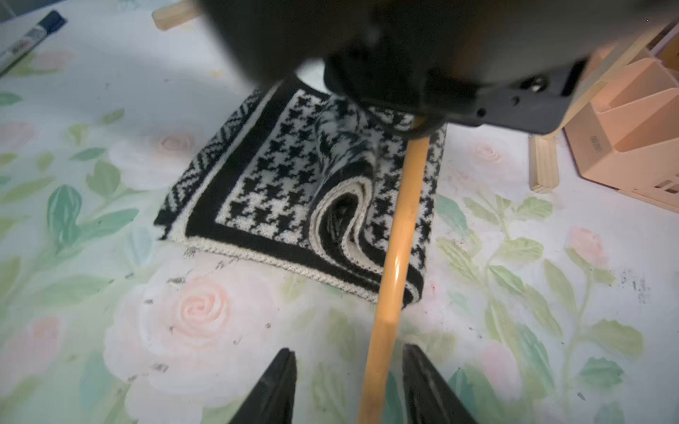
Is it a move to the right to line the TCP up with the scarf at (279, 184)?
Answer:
no
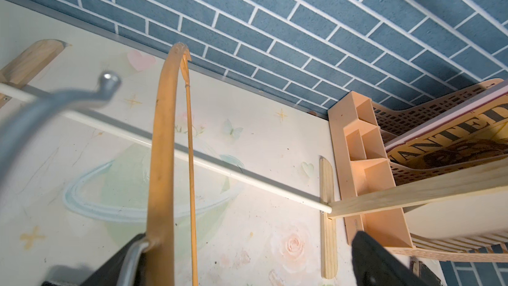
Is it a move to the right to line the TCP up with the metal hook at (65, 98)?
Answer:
no
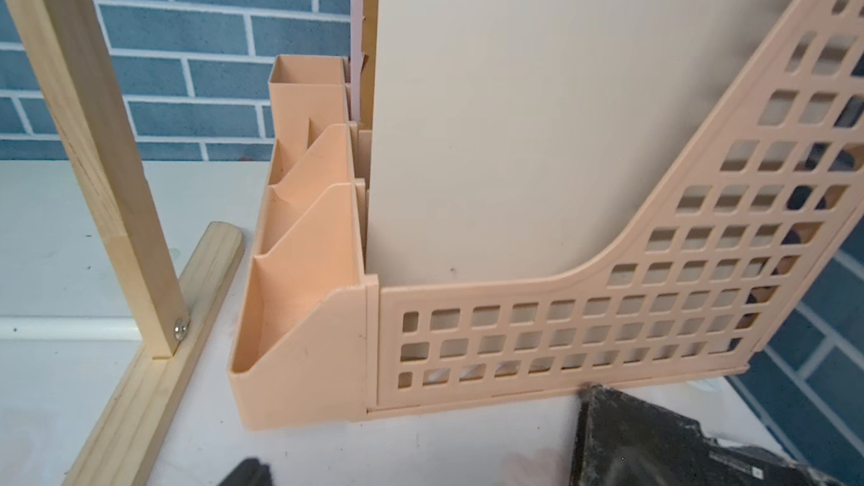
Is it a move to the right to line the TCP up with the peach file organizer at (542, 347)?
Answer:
yes
